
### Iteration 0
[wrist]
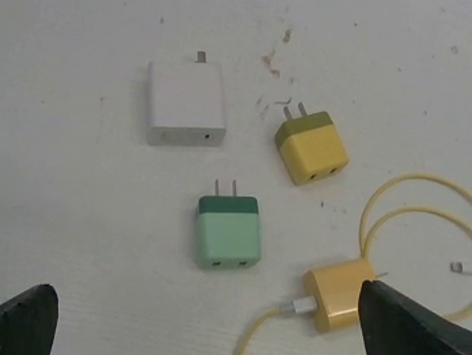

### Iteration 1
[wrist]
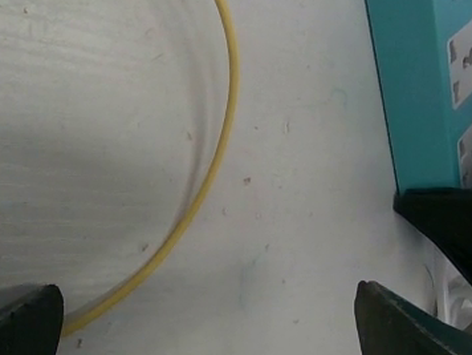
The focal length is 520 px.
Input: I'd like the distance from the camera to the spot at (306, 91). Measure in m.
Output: 0.217 meters
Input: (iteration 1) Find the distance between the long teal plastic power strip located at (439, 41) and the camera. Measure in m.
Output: 0.224 meters
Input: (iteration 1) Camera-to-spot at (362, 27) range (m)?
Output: 0.238 meters
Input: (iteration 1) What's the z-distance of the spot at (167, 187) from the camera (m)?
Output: 0.174 meters
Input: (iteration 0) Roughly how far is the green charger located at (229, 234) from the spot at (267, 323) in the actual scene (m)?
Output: 0.067 meters
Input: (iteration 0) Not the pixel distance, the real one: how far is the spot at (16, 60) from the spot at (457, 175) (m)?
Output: 0.361 meters
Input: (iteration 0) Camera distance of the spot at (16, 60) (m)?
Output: 0.393 meters
